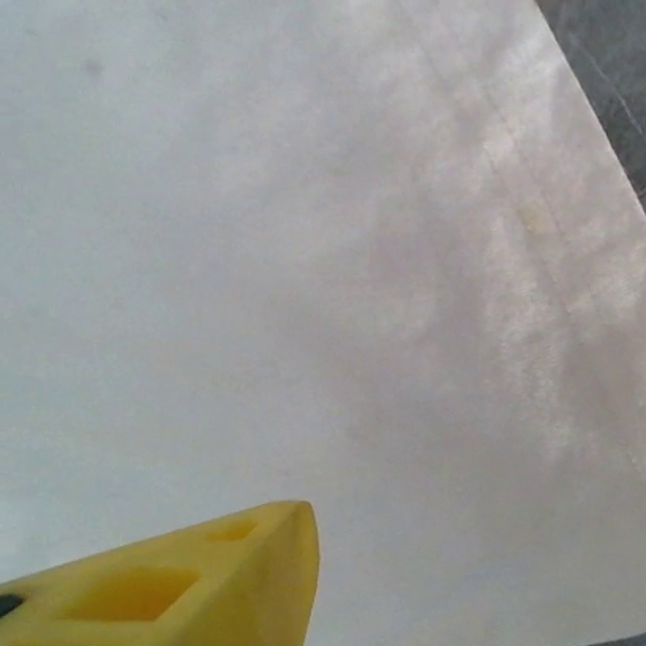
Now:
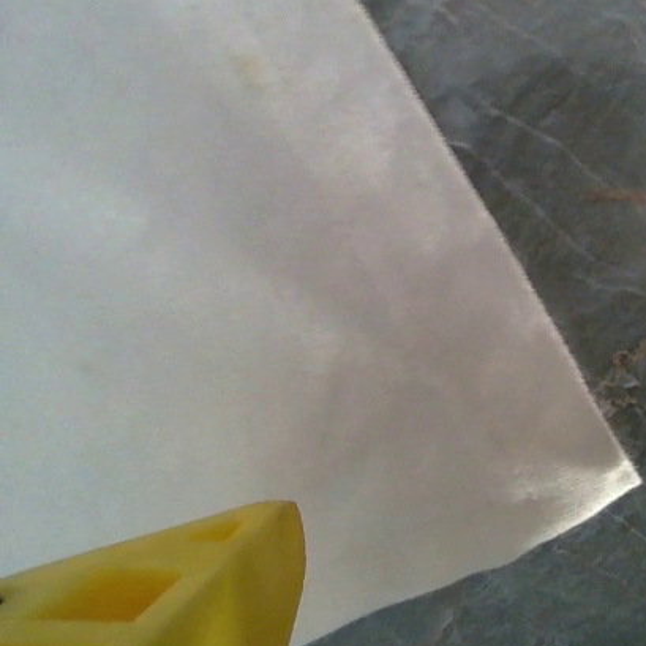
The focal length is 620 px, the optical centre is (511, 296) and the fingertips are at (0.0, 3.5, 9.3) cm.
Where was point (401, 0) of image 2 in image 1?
out of view
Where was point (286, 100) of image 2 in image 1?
[559, 246]
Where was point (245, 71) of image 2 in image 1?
[529, 222]
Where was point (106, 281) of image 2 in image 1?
[384, 369]
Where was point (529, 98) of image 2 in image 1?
out of view
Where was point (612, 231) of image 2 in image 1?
out of view
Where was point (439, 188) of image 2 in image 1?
out of view
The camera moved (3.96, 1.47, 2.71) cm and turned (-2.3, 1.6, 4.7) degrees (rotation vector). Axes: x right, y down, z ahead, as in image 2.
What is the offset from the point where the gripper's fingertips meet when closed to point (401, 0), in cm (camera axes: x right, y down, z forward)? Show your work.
Match in image 1: out of view, so can't triangulate
Estimated depth ≈ 9.2 cm
Right of the camera = (x - centre x) · depth / focal length = (401 - 511) · 9.2 / 620 = -1.6 cm
Down from the camera = (y - centre y) · depth / focal length = (0 - 296) · 9.2 / 620 = -4.4 cm
Offset = (right, down, depth) - fingertips = (-1.6, -4.4, 9.2) - (0.0, 3.5, 9.3) = (-1.6, -7.9, -0.1) cm
Between the fingers? no
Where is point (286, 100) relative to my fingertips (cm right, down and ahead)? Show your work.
Match in image 1: (559, 246)
Lens distortion: small
With the camera's turn undone = (559, 246) rotated by (2.3, -1.6, -4.7) degrees = (537, 218)
Parallax in x = 537 - 286 = 251 px
Pixels from centre = 537 - 511 = 26 px
Depth = (focal length · move right - pixels from centre · move ahead) / parallax = (620 · 3.96 - 26 · 2.71) / 251 = (2455.2 - 70.46) / 251 = 2384.74 / 251 = 9.5 cm
Right of the camera = (x - centre x) · depth / focal length = (286 - 511) · 9.5 / 620 = -3.4 cm
Down from the camera = (y - centre y) · depth / focal length = (100 - 296) · 9.5 / 620 = -3.0 cm
Offset = (right, down, depth) - fingertips = (-3.4, -3.0, 9.5) - (0.0, 3.5, 9.3) = (-3.4, -6.5, 0.2) cm
Between the fingers? no
